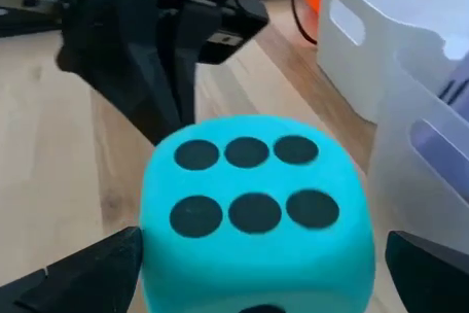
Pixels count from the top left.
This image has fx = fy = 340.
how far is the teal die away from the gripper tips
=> 1.2 centimetres
